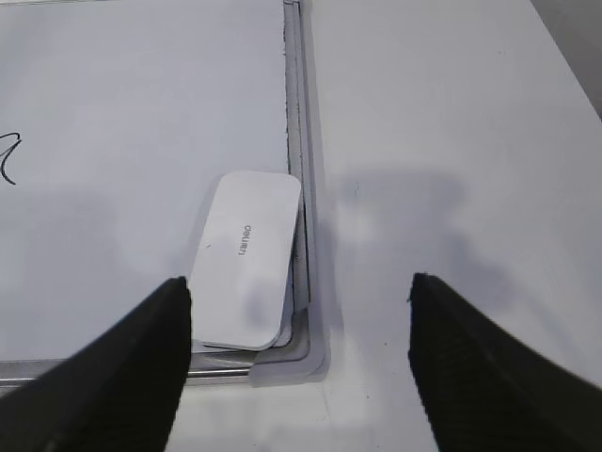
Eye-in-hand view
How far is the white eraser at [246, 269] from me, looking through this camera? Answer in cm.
28.8 centimeters.
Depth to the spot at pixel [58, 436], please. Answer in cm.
5.9 centimeters.
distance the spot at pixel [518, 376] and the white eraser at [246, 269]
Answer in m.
0.225 meters.
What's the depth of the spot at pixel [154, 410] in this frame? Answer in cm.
9.3 centimeters.
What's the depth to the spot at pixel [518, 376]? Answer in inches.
3.0 inches.
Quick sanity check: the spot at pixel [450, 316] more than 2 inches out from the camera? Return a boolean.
True
